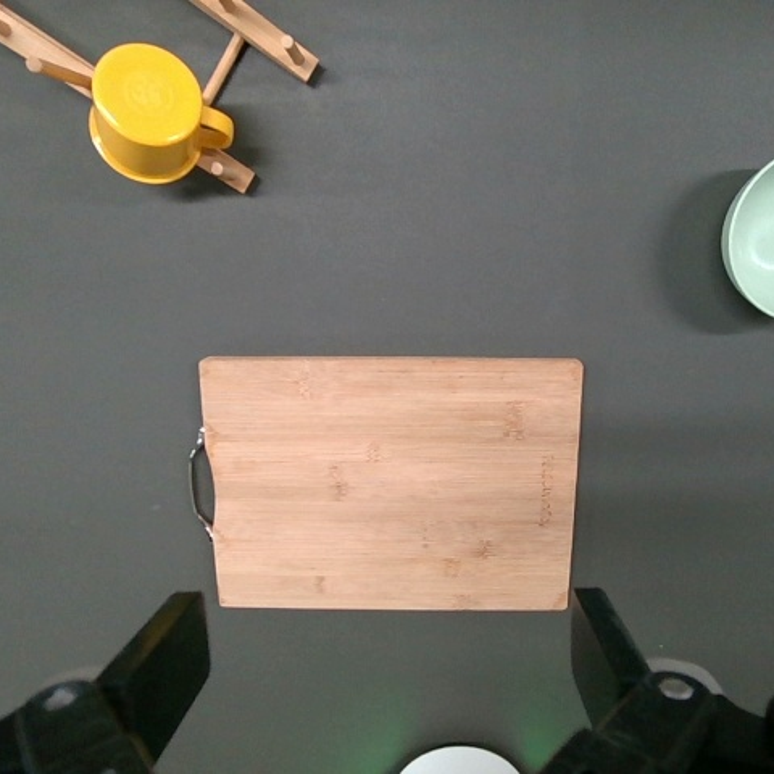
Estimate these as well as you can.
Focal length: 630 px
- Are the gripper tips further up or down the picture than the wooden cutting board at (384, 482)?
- down
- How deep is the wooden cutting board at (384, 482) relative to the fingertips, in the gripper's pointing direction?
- roughly 15.6 inches
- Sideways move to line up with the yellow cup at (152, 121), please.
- left by 6.8 inches
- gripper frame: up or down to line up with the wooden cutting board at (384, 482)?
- down
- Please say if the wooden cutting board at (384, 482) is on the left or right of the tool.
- left
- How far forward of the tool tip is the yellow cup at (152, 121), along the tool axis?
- roughly 10.4 inches
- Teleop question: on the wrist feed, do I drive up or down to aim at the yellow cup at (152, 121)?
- up
